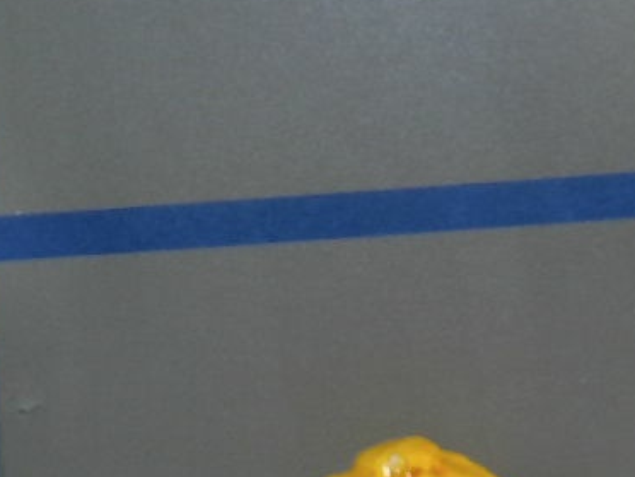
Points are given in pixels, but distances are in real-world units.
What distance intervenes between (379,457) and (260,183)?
0.212 feet

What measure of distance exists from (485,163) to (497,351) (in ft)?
0.136

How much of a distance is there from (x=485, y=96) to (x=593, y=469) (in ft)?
0.280

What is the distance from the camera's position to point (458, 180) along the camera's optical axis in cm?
17.3

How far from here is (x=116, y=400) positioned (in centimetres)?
17.5

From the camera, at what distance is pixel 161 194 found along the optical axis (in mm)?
175

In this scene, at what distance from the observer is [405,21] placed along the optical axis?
174 mm

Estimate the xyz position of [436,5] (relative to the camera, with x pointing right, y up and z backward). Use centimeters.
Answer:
(2.6, 5.1, -17.4)

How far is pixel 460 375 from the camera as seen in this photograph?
0.172m

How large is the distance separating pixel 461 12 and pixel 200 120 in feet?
0.203

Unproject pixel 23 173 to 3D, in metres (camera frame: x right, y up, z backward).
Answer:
(-0.065, 0.014, -0.177)

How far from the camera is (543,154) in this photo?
17.2 centimetres

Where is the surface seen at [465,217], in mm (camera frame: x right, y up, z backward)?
(32, 4, -173)

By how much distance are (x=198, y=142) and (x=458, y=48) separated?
2.38 inches

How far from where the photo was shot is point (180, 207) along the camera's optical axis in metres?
0.175

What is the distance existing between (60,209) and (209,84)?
0.043 meters

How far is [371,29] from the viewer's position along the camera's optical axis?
174 mm

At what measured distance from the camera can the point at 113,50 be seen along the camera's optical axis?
17.7 centimetres
